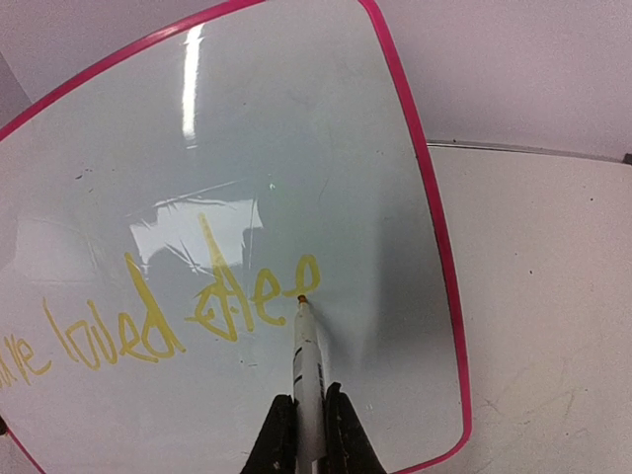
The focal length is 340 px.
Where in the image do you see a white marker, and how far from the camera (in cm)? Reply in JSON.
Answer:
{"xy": [307, 355], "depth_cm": 11.2}

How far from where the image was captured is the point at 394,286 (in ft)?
0.484

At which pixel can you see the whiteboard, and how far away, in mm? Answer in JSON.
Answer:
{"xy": [296, 148], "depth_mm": 133}

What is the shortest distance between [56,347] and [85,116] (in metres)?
0.129

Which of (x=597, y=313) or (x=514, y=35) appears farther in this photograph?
(x=514, y=35)

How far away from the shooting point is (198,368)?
0.156m

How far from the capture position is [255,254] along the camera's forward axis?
5.62 inches

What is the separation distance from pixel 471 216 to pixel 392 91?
9.72 inches

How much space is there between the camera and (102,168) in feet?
0.431

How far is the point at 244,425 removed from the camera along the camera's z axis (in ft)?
0.543

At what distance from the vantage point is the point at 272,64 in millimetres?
124

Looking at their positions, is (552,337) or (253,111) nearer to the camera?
(253,111)

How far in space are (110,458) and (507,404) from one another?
0.296 metres

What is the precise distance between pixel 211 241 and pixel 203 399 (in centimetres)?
8.8

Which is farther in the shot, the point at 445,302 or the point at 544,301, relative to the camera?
the point at 544,301

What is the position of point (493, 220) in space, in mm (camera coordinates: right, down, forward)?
(192, -18, 320)

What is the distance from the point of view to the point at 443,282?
148 mm

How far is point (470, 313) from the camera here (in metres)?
0.268

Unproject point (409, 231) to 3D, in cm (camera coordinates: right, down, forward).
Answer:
(4.3, -0.3, 14.1)
